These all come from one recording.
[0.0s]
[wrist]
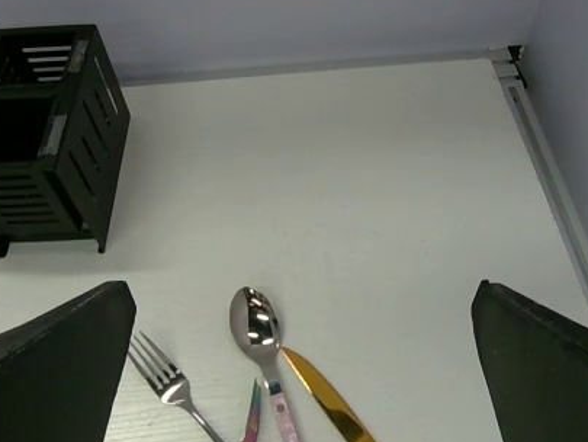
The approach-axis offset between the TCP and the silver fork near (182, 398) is 11.2 cm.
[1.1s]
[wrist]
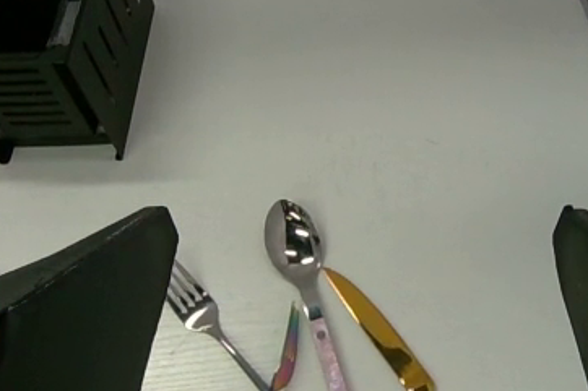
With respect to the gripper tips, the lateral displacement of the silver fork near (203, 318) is 11.5 cm to the left.
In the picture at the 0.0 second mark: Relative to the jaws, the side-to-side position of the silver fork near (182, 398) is 9.7 cm to the left.
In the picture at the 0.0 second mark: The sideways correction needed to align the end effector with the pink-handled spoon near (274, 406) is 1.9 cm to the left.
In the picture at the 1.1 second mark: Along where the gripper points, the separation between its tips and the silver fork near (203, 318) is 12.1 cm.
